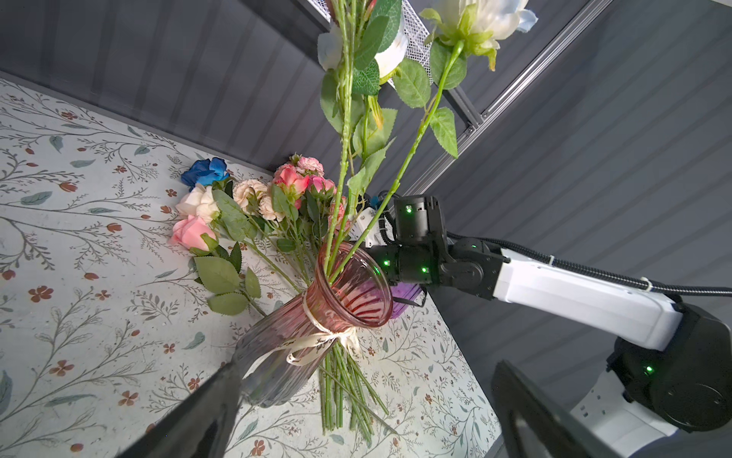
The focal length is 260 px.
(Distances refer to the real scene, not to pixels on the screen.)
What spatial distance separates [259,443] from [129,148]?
1.572ft

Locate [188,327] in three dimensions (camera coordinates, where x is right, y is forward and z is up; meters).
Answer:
(-0.231, 0.333, -0.119)

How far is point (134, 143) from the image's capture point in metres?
0.45

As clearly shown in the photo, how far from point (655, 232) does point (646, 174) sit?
0.424 ft

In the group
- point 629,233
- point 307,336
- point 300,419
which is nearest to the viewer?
point 307,336

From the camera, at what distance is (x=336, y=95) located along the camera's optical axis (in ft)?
0.69

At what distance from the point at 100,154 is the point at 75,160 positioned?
3.4cm

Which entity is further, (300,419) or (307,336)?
(300,419)

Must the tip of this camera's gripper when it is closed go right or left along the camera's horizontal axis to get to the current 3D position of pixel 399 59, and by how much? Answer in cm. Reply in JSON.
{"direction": "right", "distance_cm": 3.0}

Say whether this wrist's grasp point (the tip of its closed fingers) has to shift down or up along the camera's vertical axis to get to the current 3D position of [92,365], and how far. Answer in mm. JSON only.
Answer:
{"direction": "down", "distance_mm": 77}

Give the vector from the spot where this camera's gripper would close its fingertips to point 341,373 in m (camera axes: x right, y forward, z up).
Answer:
(-0.040, 0.334, -0.174)

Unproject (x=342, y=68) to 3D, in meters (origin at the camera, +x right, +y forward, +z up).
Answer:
(-0.018, 0.196, 0.116)

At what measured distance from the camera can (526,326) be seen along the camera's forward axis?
714mm

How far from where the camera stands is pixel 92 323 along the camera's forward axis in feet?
0.90

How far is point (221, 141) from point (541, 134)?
88.5 cm

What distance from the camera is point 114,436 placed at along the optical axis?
0.24m

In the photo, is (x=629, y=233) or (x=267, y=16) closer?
(x=267, y=16)

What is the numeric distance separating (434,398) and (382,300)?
16.08 inches

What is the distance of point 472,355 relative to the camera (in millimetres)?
795

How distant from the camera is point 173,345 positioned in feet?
1.02

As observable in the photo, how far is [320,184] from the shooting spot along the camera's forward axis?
61.2 centimetres

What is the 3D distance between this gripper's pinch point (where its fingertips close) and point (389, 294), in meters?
0.19

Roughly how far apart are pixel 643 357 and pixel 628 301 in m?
0.07

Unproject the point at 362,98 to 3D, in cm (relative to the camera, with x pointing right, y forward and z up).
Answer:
(-0.3, 23.4, 11.2)

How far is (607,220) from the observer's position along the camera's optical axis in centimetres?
63.5

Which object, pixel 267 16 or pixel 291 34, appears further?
pixel 291 34

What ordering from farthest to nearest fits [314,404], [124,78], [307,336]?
[124,78] > [314,404] > [307,336]
